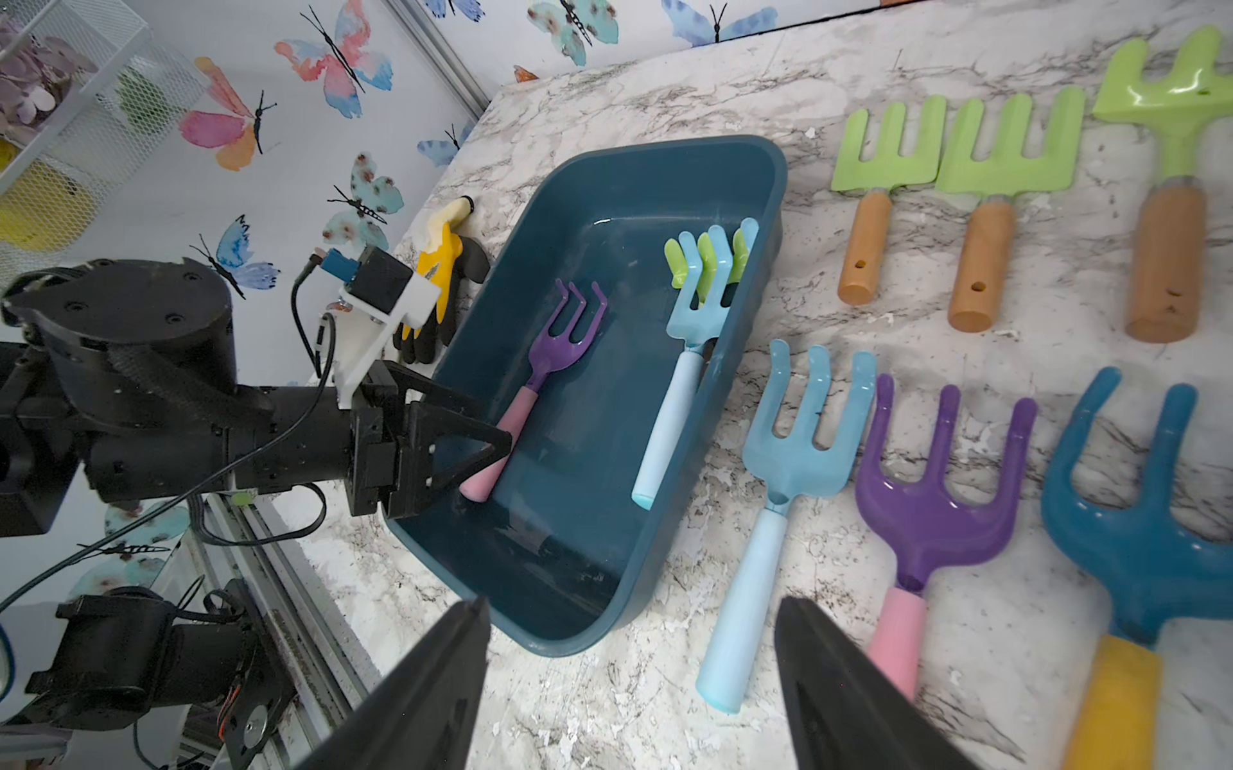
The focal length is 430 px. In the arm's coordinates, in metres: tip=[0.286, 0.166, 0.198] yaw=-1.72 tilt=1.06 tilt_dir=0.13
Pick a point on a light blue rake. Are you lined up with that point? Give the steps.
Light blue rake: at (699, 312)
Going straight down, the gripper lands at: (772, 645)
Gap right in the picture ~ -0.015 m
Gap up in the picture ~ 0.206 m
Picture right, in the arm's axes = (cos(yaw), sin(yaw)) = (cos(-1.72), sin(-1.72)) = (-0.149, -0.989)
Picture up, in the arm's axes = (-sin(yaw), cos(yaw)) = (0.989, -0.149)
Move = gap right * picture right + gap up * picture up = -0.015 * (-0.149, -0.989) + 0.206 * (0.989, -0.149) = (0.206, -0.016) m
Target = tip + move = (0.286, 0.166) + (0.206, -0.016) = (0.492, 0.150) m
Distance to move = sqrt(0.206**2 + (-0.016)**2) = 0.207 m
Lined up (within 0.02 m)? 0.207 >= 0.02, so no
